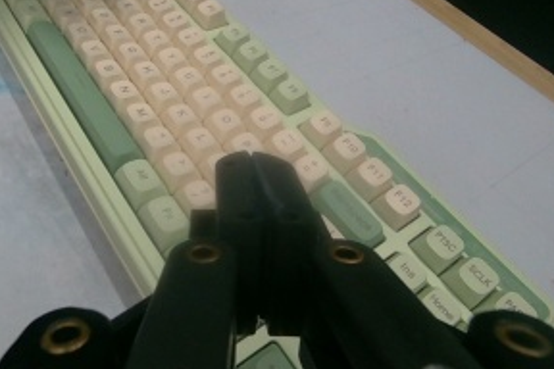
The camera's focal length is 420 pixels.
Question: If the photo were rotated a quarter turn clockwise, would the green spacebar end up nearer the bottom or top?
Options: bottom | top
Answer: top

Question: To keep the green spacebar in the shot while discarding one half, left or right, which half goes?
Options: left | right
Answer: right

